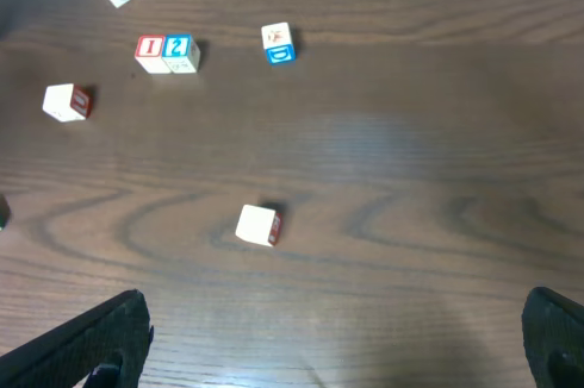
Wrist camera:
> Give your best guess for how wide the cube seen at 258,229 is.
38 millimetres
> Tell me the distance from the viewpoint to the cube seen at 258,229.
352 millimetres
